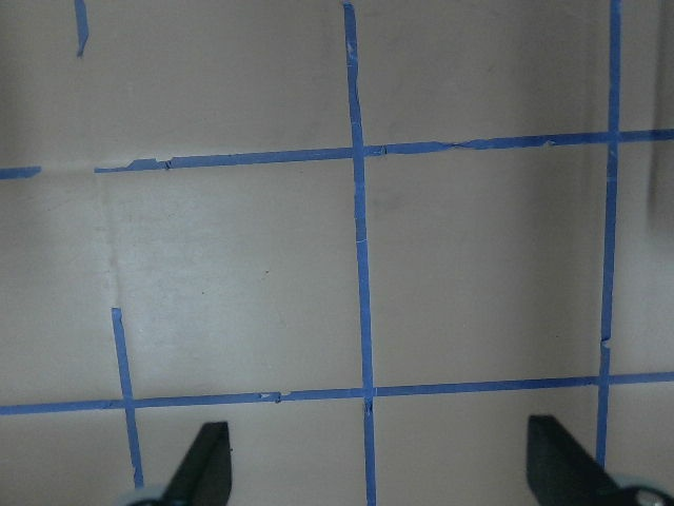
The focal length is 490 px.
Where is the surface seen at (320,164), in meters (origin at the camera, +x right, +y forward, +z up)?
(-0.017, 0.460, 0.083)

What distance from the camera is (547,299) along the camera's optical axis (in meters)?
0.481

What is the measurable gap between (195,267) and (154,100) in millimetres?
159

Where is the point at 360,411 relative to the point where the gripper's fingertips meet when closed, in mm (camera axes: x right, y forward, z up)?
(10, 341, -105)

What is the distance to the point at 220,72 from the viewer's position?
0.447 meters

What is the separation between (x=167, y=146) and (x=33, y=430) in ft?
1.081

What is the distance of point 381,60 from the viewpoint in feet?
1.458

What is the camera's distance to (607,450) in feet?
1.664

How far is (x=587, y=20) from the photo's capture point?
0.437 m

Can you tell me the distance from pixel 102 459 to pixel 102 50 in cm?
40.8

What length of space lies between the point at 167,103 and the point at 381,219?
0.226 metres

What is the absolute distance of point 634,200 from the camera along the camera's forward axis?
463 mm

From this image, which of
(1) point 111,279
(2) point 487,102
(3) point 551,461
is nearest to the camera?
(3) point 551,461

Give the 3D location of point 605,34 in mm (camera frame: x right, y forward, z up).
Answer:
(240, 439, 197)

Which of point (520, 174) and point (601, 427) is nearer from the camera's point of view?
point (520, 174)

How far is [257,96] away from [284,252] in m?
0.147

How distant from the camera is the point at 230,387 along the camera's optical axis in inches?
19.60

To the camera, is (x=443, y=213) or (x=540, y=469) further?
(x=443, y=213)

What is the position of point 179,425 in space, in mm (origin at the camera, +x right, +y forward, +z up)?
(-165, 505, -178)

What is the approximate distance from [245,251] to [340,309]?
0.356ft

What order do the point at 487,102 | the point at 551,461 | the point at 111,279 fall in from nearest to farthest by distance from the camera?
the point at 551,461 → the point at 487,102 → the point at 111,279

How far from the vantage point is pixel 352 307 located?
0.483m

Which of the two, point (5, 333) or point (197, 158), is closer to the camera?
point (197, 158)

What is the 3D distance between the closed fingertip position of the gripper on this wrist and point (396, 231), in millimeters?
323

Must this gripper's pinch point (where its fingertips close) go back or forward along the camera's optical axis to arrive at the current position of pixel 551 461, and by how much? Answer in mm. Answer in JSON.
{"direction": "back", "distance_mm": 32}

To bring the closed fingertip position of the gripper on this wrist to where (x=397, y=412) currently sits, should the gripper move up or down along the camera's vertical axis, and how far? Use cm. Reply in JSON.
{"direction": "down", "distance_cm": 10.6}

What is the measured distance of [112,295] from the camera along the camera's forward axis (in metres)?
0.482
